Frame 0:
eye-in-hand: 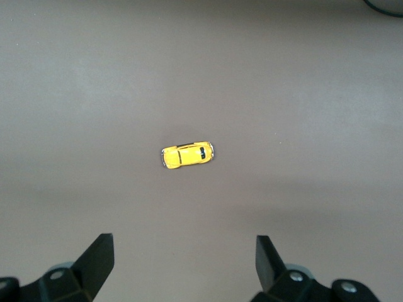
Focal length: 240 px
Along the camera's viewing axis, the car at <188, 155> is 51.2 cm out.
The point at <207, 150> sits 52.2 cm from the camera.
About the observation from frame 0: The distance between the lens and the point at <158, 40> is 51.4 cm.
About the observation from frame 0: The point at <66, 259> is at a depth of 57.1 cm.
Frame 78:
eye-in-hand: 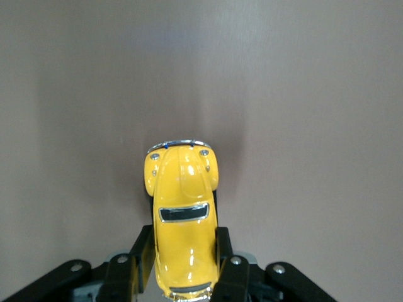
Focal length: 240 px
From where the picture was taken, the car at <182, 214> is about 13.9 cm away.
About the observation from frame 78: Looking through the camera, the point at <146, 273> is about 13.5 cm away.
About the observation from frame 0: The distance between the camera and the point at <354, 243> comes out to 56.5 cm.
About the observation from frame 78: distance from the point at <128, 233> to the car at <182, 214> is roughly 5.2 cm
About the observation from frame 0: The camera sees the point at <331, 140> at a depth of 53.9 cm.
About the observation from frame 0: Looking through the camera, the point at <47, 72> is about 52.1 cm away.
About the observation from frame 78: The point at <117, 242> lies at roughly 16.6 cm from the camera.
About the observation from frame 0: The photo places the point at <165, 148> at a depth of 54.2 cm.
